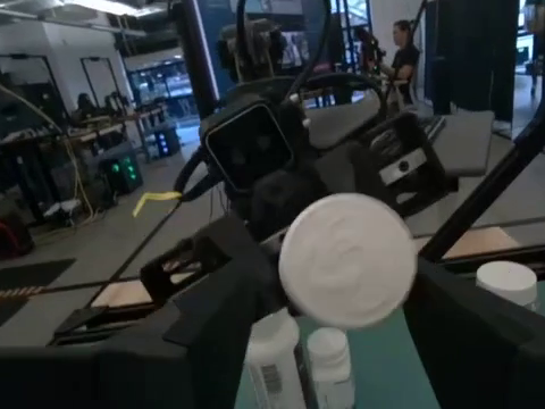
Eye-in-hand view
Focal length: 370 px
Is the cap seen at column 348, row 265 narrow enough to grasp if the fingers open to 0.02 m? True or false?
false

In comparison to the white-capped bottle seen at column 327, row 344, how is the cap seen at column 348, row 265 placed relative to the camera: closer or farther?
closer

The cap seen at column 348, row 265 remains still. In the picture, must the white-capped bottle travel down or up to get to it?
up

